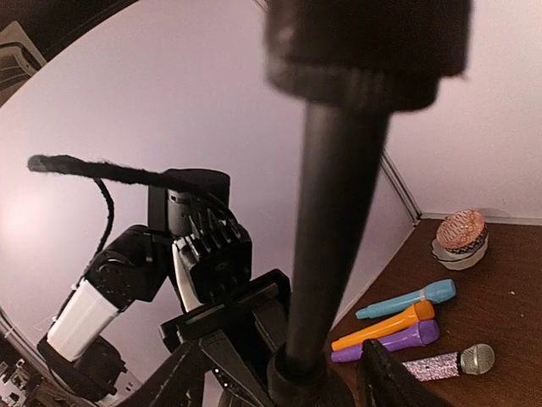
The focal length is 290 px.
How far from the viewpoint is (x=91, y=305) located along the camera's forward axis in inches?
9.92

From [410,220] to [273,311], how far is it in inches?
29.93

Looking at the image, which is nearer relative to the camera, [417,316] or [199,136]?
[417,316]

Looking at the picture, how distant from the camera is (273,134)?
0.666 m

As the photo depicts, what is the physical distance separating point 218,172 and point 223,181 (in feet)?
0.071

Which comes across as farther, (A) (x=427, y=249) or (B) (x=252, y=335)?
(A) (x=427, y=249)

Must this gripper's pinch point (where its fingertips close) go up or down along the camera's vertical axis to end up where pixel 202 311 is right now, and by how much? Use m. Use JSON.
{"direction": "down", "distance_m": 0.020}

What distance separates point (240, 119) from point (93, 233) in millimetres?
412

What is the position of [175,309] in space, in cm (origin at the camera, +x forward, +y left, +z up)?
(58.7, 22.2, -24.0)

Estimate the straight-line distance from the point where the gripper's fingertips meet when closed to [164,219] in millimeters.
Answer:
176

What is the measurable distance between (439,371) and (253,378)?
383 millimetres

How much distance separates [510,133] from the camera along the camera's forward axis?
414mm

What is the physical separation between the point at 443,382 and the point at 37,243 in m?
0.832

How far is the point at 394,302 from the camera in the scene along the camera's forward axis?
1.814ft

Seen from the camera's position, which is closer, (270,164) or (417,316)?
(417,316)

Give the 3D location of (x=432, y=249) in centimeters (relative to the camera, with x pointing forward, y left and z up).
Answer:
(58.0, -35.6, -10.9)

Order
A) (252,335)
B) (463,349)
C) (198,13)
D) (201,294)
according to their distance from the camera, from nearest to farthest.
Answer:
(201,294) < (252,335) < (463,349) < (198,13)

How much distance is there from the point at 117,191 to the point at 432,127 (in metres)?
0.705

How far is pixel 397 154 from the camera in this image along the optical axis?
731 mm

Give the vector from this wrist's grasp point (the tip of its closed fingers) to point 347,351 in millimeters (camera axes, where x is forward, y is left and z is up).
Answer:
(438, -149, -257)

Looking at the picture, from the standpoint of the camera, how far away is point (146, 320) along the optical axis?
562 millimetres

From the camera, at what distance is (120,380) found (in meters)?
0.341

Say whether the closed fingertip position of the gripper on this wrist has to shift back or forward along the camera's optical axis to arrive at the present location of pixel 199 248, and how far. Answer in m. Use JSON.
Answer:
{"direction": "forward", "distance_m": 0.034}

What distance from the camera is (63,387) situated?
0.280 m

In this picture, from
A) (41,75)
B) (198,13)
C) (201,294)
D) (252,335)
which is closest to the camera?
(201,294)

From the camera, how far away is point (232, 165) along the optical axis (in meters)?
0.632

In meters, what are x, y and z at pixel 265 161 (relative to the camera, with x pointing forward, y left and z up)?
(0.660, 0.022, 0.092)
